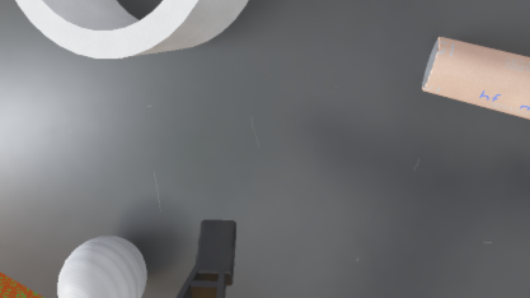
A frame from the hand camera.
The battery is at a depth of fourteen centimetres.
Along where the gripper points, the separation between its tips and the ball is two centimetres.
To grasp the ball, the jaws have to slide left.
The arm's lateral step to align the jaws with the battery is four centimetres right.
